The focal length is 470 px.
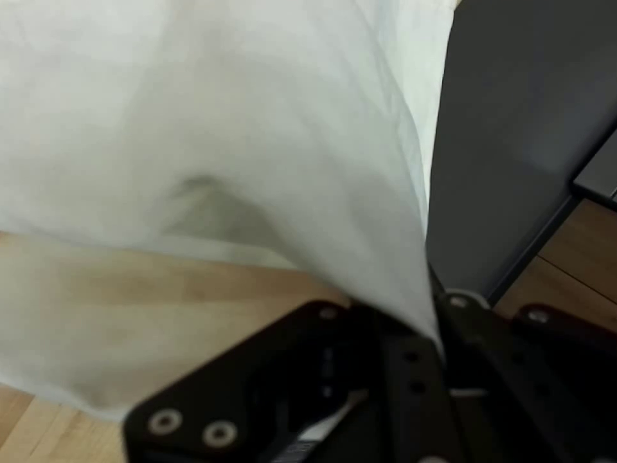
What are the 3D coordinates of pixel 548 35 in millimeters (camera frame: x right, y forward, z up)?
(826, 1605, 674)

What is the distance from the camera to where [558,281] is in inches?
79.29

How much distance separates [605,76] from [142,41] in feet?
7.058

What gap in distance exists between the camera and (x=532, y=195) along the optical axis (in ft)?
6.539

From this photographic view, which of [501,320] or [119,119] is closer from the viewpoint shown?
[501,320]

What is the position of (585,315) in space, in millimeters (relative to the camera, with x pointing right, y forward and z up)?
(1122, 1889, -340)

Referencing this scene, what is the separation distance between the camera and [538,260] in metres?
2.111

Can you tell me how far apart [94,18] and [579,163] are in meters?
2.261

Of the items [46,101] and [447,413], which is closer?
[447,413]

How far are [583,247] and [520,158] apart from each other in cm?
52.3

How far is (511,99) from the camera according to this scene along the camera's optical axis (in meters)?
1.661

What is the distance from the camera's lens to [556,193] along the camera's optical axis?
6.808 feet

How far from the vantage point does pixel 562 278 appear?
2007mm

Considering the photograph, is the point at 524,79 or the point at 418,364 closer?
the point at 418,364

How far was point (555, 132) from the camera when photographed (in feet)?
6.162

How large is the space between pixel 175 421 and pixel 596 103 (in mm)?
2260

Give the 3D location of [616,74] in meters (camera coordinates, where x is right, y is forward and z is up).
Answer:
(1.251, 1.893, 0.640)

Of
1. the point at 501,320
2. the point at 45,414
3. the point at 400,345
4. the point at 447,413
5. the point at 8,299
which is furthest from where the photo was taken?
the point at 45,414

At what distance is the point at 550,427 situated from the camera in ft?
0.243

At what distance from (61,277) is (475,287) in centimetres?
206.8

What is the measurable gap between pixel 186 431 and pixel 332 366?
0.154ft

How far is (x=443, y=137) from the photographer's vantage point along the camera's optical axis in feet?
5.181

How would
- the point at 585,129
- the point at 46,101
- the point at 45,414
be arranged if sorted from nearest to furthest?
the point at 46,101, the point at 45,414, the point at 585,129
